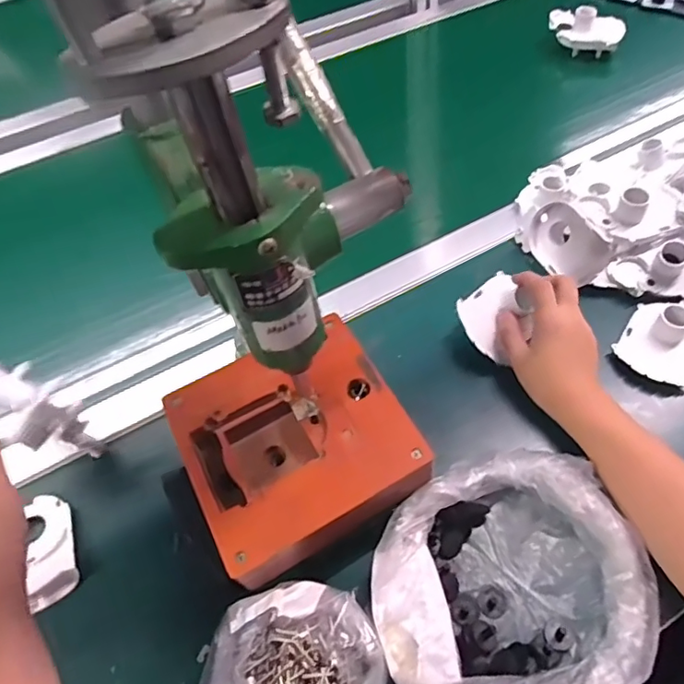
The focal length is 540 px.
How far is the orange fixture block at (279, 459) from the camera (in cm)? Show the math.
Edges: (200, 510), (404, 408)
Physical size ≈ 17.5 cm
Apparent size = √((404 − 200)² + (510 − 408)²) = 228 px
Distance from the camera = focal length × physical size ÷ apparent size = 540 × 17.5 ÷ 228 = 41.4 cm
